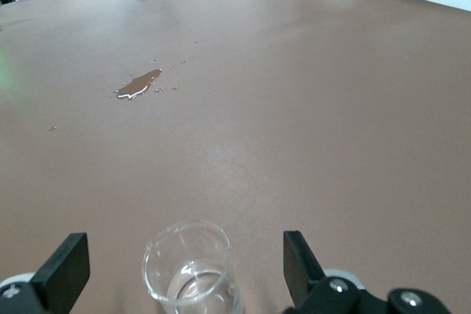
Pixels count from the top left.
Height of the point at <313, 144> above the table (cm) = 0
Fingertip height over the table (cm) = 8
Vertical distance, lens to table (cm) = 21
